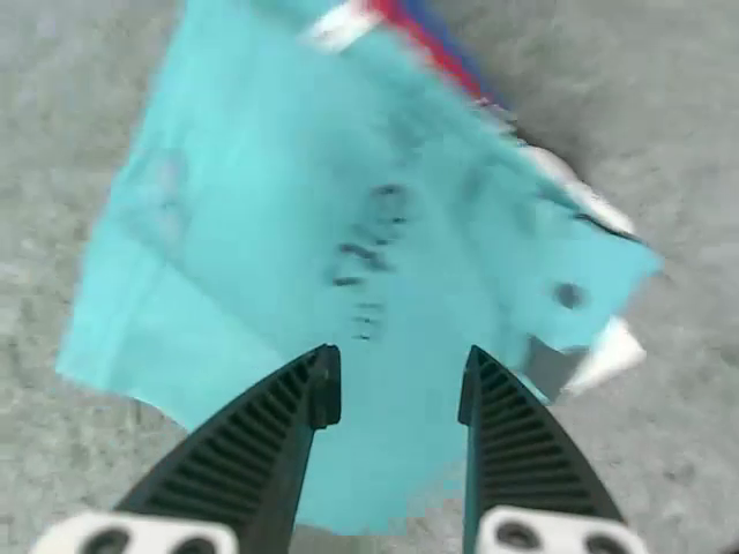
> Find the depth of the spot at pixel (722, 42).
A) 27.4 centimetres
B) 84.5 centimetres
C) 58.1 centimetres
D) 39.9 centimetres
A
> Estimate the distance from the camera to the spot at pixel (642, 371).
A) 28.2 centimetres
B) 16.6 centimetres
A
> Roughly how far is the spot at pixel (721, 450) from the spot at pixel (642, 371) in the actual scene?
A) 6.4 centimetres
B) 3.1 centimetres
A
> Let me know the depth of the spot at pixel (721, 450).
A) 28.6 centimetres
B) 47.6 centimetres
A
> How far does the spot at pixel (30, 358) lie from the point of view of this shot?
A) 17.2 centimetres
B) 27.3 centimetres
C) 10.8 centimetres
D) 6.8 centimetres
B
